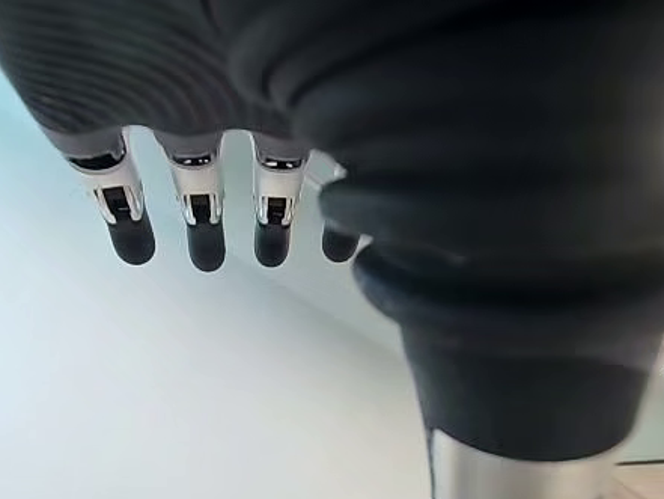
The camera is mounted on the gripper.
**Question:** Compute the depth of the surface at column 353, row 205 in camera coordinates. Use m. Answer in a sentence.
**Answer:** Measured from the camera, the surface at column 353, row 205 is 0.071 m away.

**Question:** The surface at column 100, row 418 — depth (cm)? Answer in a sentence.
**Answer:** The range from the camera to the surface at column 100, row 418 is 130.5 cm.

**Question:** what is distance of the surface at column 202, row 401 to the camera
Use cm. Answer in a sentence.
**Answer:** Looking through the camera, the surface at column 202, row 401 is about 152.5 cm away.

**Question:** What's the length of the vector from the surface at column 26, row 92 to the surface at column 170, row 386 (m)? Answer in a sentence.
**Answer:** The estimated distance from the surface at column 170, row 386 to the surface at column 26, row 92 is 1.555 m.

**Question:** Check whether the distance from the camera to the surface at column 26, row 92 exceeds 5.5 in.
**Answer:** no

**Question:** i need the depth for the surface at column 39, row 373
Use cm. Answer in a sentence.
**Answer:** Relative to the camera, the surface at column 39, row 373 sits at a depth of 126.3 cm.

